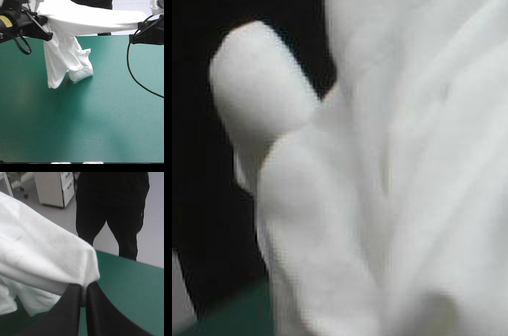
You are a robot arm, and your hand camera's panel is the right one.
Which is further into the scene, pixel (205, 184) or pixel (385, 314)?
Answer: pixel (205, 184)
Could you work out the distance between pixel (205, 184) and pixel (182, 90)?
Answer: 17.5 cm
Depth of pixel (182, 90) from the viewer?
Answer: 94.8 cm
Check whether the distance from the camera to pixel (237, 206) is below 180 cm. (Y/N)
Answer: Y
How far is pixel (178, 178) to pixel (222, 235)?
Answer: 14.8 cm
